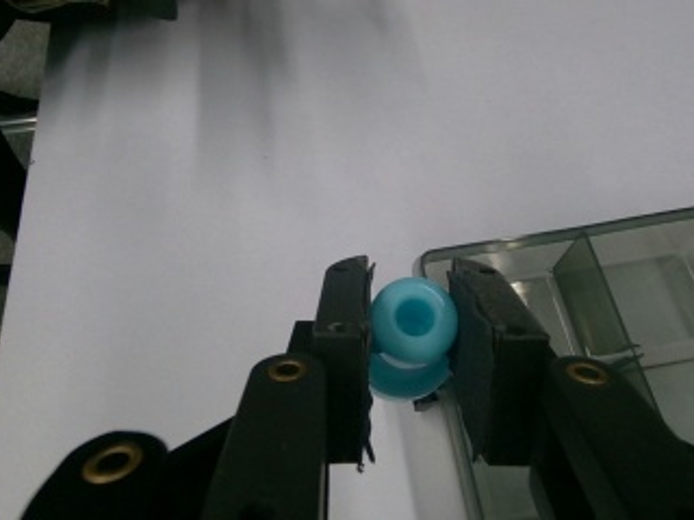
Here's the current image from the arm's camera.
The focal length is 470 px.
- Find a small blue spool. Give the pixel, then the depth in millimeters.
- [413, 330], 81 millimetres
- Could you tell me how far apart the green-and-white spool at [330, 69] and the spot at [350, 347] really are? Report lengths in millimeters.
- green-and-white spool not found
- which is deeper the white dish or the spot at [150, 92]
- not in the image
